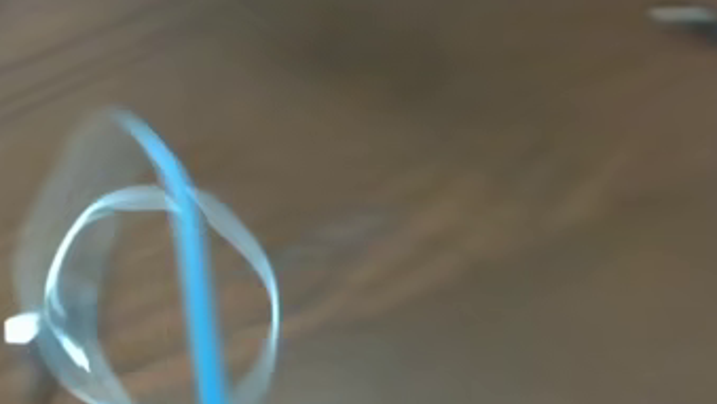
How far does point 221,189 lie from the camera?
390mm

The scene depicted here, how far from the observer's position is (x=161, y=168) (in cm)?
39.4

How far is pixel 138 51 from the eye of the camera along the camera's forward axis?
0.412 meters

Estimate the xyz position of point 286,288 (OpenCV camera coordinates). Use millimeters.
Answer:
(-40, 48, 376)

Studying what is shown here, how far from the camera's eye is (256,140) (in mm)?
397

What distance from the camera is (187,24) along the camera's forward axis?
1.362 feet

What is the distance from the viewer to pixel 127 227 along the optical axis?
1.264 ft

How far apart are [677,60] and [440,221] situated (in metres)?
0.150

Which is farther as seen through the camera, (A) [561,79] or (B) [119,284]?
(A) [561,79]

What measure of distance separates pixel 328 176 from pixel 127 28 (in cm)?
15.9

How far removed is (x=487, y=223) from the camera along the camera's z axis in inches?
15.10

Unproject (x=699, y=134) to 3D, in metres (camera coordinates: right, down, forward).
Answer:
(0.171, -0.034, 0.394)

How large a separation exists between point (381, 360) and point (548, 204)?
120mm

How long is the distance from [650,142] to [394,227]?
0.452 feet

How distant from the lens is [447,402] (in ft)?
1.186

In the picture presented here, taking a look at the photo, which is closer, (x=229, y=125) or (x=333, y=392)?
(x=333, y=392)

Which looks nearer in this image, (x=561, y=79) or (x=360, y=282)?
(x=360, y=282)

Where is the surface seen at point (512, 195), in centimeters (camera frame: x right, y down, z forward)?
(7.9, -0.3, 38.7)

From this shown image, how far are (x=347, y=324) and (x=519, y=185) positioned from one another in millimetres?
117

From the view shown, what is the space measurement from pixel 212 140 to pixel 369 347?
0.148m

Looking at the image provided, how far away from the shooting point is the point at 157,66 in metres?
0.409
